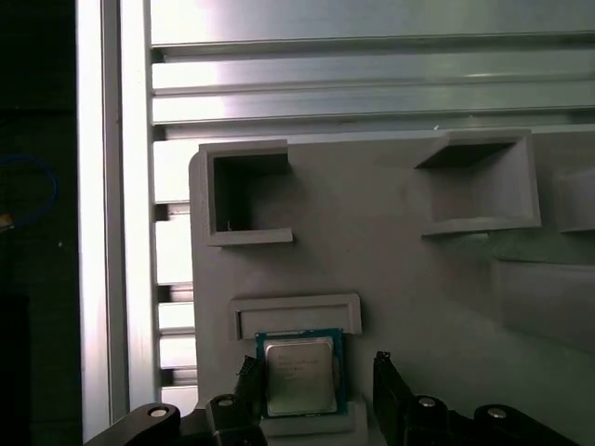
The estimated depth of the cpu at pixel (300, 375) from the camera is 6.1 in.
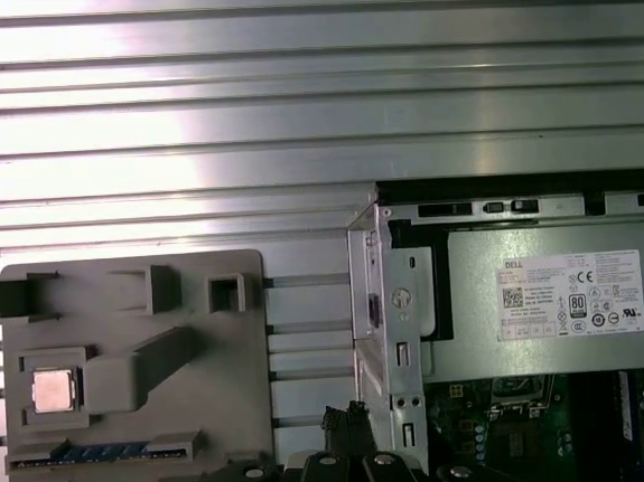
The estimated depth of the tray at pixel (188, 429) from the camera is 14.3 in.
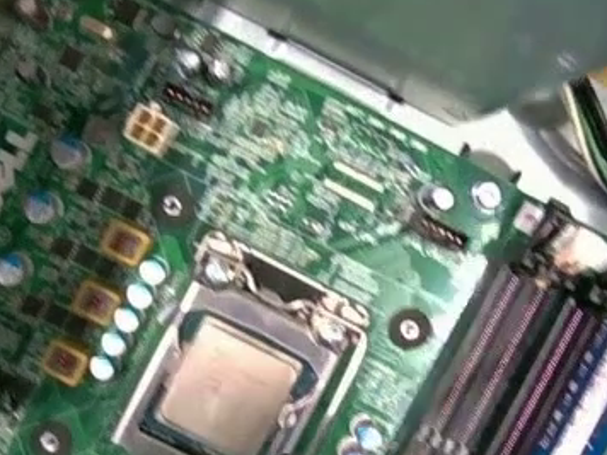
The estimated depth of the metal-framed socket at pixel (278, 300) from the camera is 7.4 in.
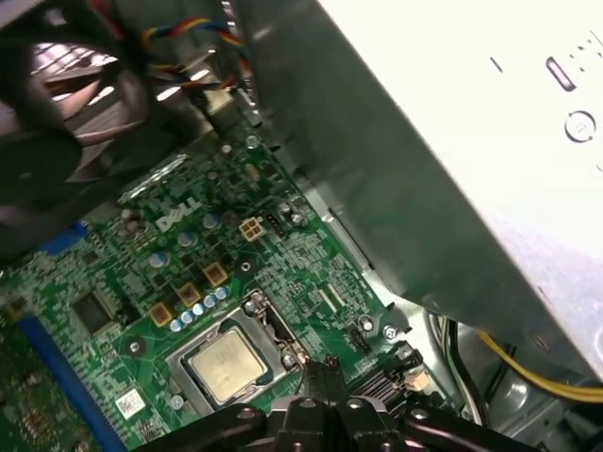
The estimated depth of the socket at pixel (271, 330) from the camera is 8.0 in.
